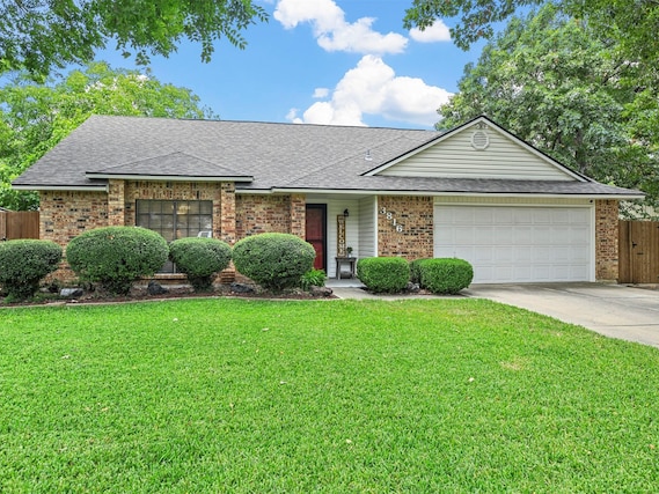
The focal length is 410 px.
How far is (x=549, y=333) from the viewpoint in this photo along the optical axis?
601cm

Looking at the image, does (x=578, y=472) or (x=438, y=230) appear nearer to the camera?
(x=578, y=472)

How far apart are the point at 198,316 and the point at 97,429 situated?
3.73 meters

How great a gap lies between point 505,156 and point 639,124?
3.96 m

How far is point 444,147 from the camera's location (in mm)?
11900

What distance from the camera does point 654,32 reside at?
861 centimetres

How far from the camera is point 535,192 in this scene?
11.3 metres

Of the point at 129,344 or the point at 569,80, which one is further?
the point at 569,80

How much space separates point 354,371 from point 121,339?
10.2ft

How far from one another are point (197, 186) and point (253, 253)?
290cm

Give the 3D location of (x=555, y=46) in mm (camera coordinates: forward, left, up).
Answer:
(16348, -8775, 7799)

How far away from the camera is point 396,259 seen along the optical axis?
9.79 meters

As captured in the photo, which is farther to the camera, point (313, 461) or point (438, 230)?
point (438, 230)

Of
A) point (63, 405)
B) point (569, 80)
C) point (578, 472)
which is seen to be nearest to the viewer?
point (578, 472)

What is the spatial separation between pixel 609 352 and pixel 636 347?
546 mm

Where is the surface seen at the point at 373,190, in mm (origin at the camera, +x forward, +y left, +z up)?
(10609, -1119, 1453)

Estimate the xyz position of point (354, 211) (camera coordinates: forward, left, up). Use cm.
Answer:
(1243, -76, 108)

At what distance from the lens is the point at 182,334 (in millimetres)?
5509

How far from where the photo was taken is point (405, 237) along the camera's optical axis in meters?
11.3

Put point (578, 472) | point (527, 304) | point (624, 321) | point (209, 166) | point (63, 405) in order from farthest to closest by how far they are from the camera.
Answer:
point (209, 166) → point (527, 304) → point (624, 321) → point (63, 405) → point (578, 472)

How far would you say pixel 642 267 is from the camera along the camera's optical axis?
12.7 m

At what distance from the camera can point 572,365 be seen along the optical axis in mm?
4617

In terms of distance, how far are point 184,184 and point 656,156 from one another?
1704 centimetres
